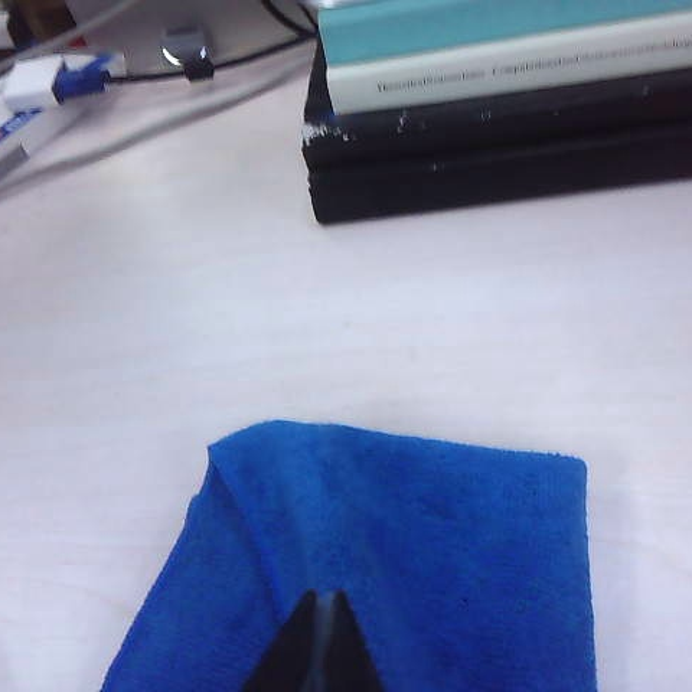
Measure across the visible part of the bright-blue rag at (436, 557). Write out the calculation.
True span ≈ 14.8 cm
Edge pixels: (169, 557), (587, 557)
Apparent span = 587 − 169 = 418 px
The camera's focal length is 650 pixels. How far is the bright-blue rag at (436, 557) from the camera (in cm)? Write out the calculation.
Depth = focal length × true span / apparent span = 650 × 14.8 / 418 = 23.0 cm
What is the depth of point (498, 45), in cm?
35.3
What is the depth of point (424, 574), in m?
0.203
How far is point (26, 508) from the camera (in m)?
0.285
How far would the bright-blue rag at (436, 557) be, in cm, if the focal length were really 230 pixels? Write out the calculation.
Depth = focal length × true span / apparent span = 230 × 14.8 / 418 = 8.1 cm
